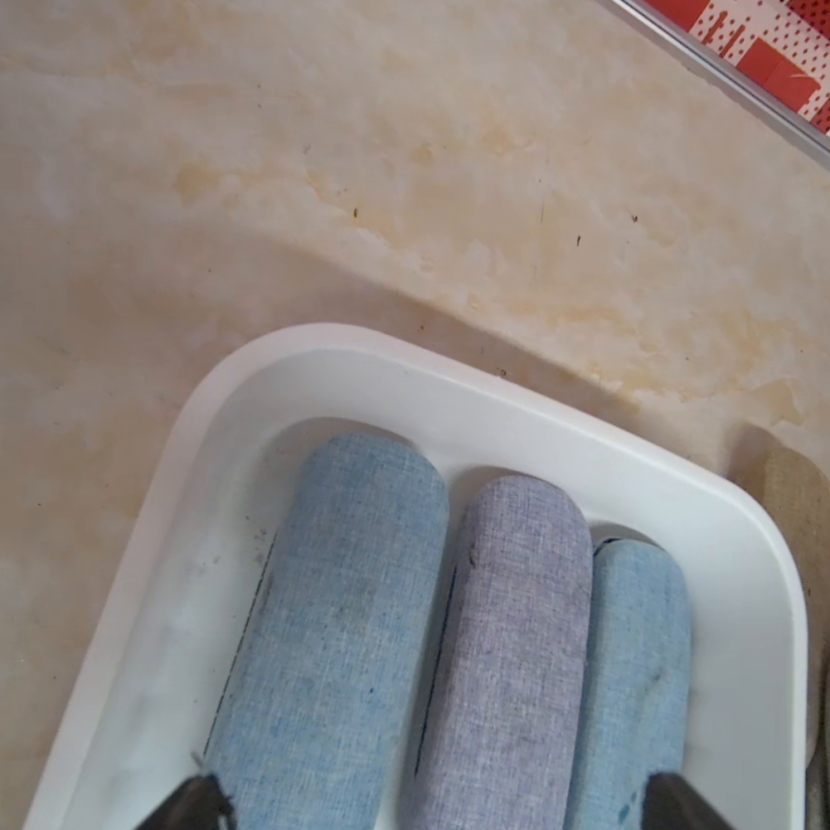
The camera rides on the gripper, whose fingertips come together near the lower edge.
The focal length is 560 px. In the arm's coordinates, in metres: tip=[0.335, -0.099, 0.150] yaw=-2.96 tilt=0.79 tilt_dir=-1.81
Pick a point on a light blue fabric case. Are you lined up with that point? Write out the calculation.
Light blue fabric case: at (307, 731)
Where the gripper would land if it went straight down: (313, 723)
Offset right in the picture ≈ -0.002 m
Offset up in the picture ≈ -0.002 m
Picture right, in the arm's axes = (cos(yaw), sin(yaw)) = (cos(-2.96), sin(-2.96)) = (-0.984, -0.181)
Picture up, in the arm's axes = (-sin(yaw), cos(yaw)) = (0.181, -0.984)
Move = offset right × picture right + offset up × picture up = -0.002 × (-0.984, -0.181) + (-0.002) × (0.181, -0.984) = (0.002, 0.002) m
Target = tip + move = (0.335, -0.099) + (0.002, 0.002) = (0.337, -0.097) m
Length of the move = √(0.002² + 0.002²) = 0.003 m
Lined up (within 0.02 m)? 0.003 < 0.02, so yes
